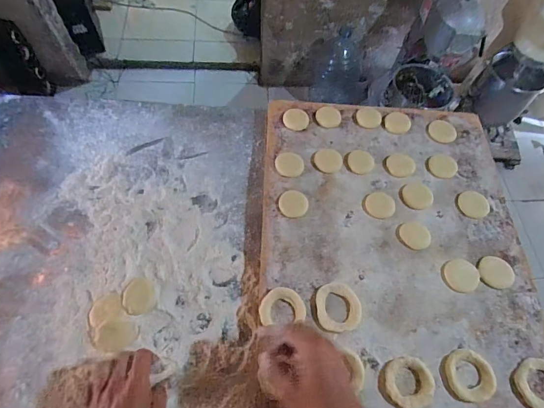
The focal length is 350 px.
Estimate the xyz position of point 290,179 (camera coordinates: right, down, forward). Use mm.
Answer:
(33, -42, 601)

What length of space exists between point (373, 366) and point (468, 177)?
37.8 centimetres

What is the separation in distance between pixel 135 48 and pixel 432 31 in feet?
5.40

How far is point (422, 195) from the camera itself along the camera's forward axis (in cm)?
59.0

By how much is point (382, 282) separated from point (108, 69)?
209.2 centimetres

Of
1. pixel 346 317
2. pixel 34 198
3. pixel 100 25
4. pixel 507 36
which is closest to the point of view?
pixel 346 317

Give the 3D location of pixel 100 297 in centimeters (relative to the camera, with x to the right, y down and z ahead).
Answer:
(-23.9, 13.1, 50.8)

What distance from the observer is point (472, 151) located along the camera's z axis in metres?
0.64

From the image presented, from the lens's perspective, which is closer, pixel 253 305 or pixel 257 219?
pixel 253 305

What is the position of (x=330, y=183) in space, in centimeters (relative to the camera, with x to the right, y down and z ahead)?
(10.2, -3.6, 60.0)

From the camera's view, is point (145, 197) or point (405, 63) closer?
point (145, 197)

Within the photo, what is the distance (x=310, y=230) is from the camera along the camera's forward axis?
554 millimetres

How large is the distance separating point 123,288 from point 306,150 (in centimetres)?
36.7

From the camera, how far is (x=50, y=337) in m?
0.50

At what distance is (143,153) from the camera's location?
0.65 metres

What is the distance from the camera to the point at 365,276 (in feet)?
1.70

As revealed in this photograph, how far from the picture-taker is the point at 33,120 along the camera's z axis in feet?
2.18

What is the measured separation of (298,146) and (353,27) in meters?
1.48

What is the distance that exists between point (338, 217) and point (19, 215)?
504mm

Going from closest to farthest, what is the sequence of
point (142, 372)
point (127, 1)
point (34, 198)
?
point (142, 372)
point (34, 198)
point (127, 1)

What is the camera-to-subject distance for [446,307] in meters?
0.50

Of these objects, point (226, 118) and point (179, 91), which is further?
point (179, 91)

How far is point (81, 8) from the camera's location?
7.002ft
